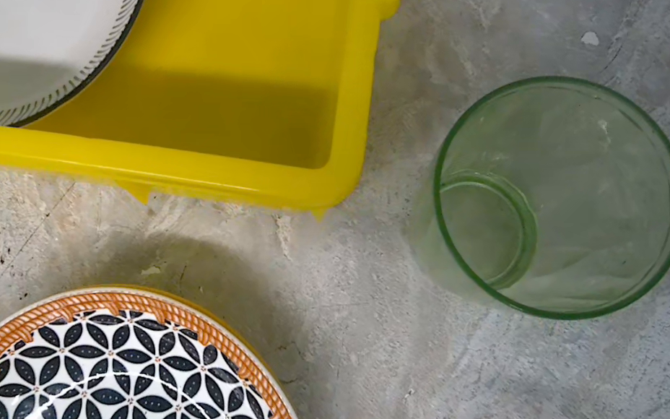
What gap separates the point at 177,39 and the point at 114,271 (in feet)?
0.453

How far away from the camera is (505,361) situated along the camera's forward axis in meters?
0.277

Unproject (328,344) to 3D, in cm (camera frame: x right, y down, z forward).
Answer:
(-0.6, 6.9, 27.0)

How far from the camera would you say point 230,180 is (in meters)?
0.182

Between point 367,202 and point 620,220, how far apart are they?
4.32 inches

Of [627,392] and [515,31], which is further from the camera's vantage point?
[515,31]

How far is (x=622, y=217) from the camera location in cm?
22.7

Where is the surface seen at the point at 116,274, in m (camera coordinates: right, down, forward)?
(-0.128, 0.036, 0.266)

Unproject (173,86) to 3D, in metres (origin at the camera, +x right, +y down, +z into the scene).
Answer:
(-0.097, -0.070, 0.284)

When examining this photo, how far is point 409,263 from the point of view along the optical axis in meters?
0.282

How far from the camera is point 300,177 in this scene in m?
0.185

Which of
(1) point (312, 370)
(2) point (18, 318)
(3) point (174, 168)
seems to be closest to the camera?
(3) point (174, 168)

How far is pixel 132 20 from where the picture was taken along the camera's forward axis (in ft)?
0.805

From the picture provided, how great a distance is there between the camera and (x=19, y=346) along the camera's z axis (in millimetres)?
219

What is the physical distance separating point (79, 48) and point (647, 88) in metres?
0.316

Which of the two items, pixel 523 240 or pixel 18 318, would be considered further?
pixel 523 240

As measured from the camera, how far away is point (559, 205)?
27.3 cm

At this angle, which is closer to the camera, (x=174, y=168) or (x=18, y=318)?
(x=174, y=168)

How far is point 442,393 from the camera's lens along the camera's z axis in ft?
0.890

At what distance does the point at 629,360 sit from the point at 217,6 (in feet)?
0.932

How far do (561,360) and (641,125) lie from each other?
123mm

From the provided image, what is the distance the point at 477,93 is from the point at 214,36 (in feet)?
0.503

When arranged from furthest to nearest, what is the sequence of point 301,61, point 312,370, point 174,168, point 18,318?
1. point 301,61
2. point 312,370
3. point 18,318
4. point 174,168
